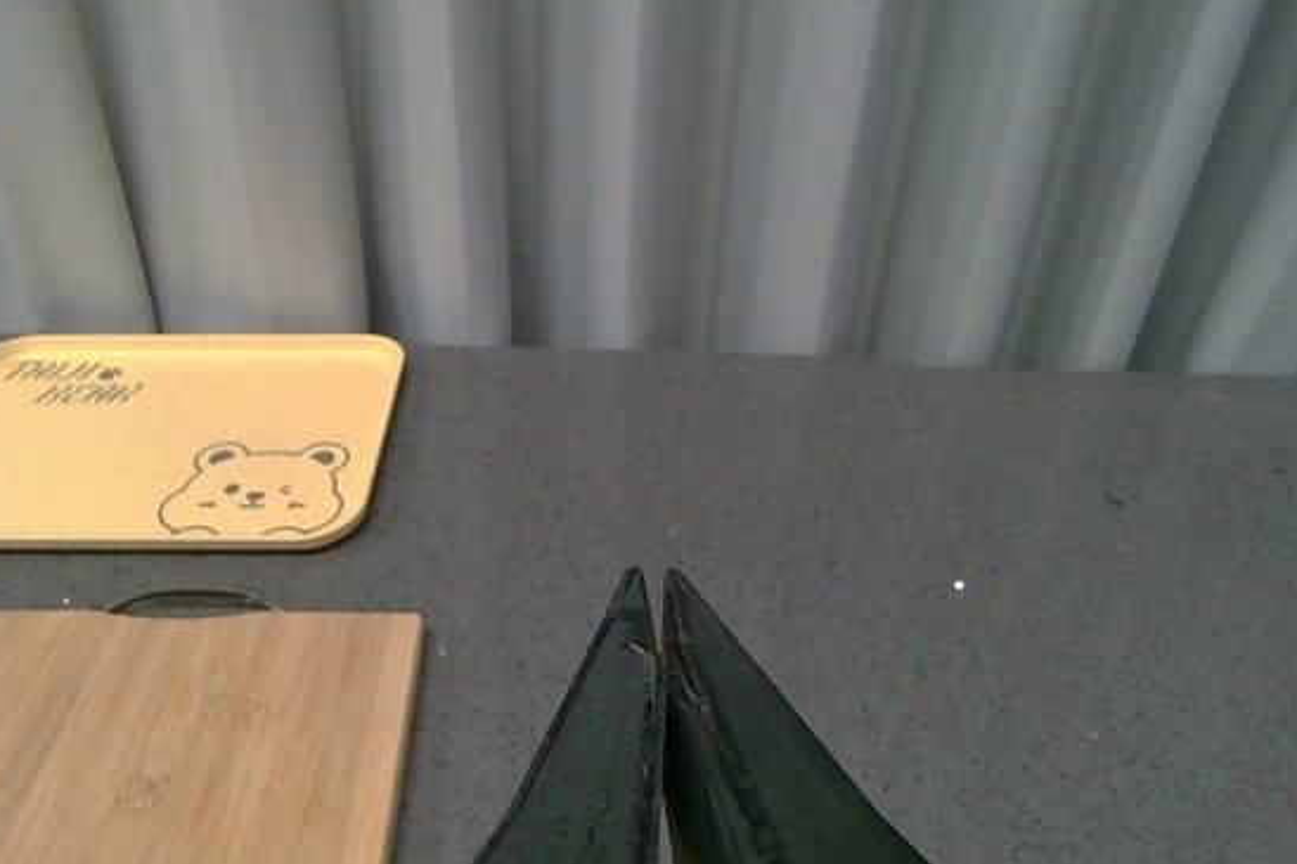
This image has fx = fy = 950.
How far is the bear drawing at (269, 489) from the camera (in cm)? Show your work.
Real size ≈ 9.6 cm
Edges: (176, 489), (337, 489)
Size in the image = 337 - 176 = 161 px
Distance = focal length × real size / size in the image = 950 × 9.6 / 161 = 56.6 cm
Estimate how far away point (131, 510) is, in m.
0.543
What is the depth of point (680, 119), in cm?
63.6
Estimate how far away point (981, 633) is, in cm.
46.4
